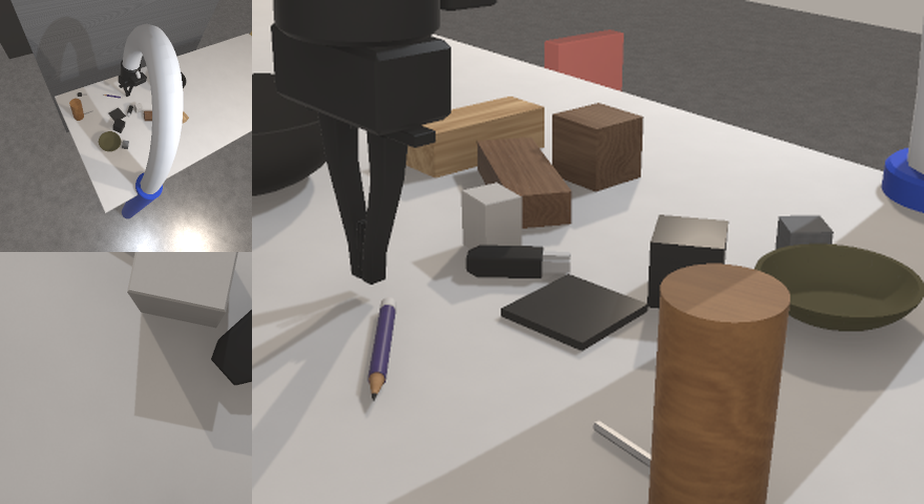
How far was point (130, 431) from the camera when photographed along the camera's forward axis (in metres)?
0.14

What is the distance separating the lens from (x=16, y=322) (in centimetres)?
14.8

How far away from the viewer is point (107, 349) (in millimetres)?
143

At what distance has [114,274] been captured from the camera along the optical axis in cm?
14.3

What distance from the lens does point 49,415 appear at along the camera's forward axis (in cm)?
14.6

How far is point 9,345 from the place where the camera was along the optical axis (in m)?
0.15

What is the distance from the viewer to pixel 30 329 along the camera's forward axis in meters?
0.15

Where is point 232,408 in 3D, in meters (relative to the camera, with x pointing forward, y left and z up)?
(0.137, -0.037, -0.011)

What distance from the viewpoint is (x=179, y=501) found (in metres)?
0.14

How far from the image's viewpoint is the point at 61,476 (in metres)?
0.14
